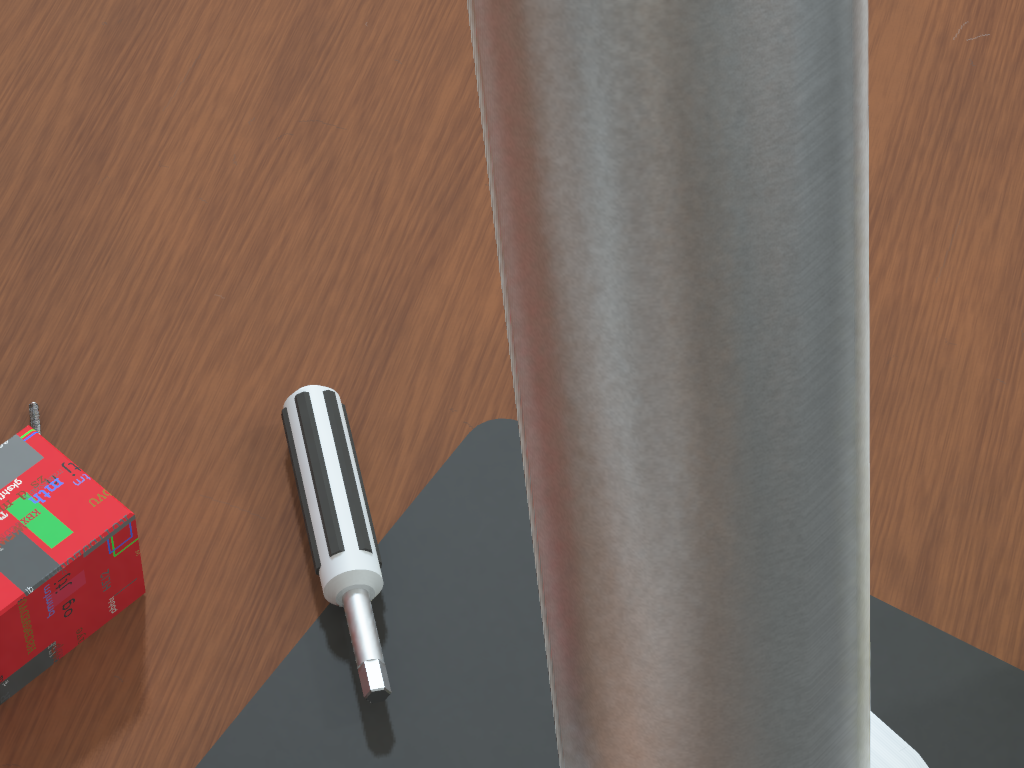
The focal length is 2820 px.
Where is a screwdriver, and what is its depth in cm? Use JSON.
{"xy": [338, 521], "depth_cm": 80.7}
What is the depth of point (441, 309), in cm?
88.4
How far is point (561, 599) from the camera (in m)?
0.524
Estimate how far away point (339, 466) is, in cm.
82.1
